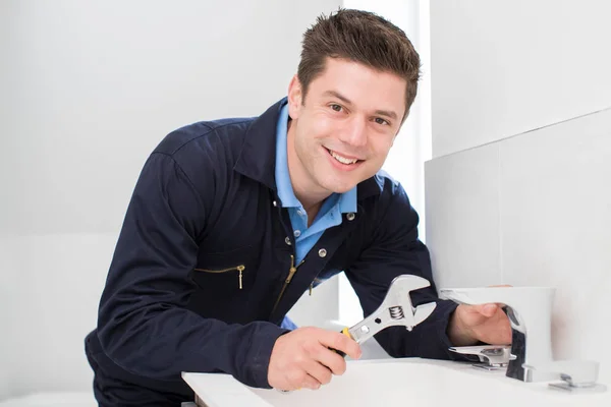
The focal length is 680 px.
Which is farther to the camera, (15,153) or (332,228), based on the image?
(15,153)

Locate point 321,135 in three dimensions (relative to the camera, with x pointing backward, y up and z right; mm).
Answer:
(-1087, 109, 25)

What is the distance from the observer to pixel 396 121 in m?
1.10

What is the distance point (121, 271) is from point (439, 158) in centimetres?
62

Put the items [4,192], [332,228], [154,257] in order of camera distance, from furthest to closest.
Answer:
[4,192] > [332,228] > [154,257]

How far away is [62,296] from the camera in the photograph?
1932 millimetres

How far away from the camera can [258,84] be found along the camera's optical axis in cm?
206

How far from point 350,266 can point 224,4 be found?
41.6 inches

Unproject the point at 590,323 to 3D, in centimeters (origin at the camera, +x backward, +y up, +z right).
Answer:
(-87, -15, 37)

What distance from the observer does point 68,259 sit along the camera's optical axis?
6.36 ft

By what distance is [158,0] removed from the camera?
78.8 inches

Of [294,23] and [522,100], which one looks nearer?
[522,100]

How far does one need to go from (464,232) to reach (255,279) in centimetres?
38

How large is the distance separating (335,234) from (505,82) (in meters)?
0.39

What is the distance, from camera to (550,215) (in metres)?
0.94

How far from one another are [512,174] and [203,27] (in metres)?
1.27

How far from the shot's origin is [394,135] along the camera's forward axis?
1.13m

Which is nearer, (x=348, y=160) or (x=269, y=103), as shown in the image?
(x=348, y=160)

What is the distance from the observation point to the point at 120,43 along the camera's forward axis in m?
1.97

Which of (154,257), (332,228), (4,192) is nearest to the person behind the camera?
(154,257)

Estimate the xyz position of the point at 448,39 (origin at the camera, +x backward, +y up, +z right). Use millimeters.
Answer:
(-1280, 312, 271)

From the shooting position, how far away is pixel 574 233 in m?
0.89

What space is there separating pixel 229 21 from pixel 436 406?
4.67ft
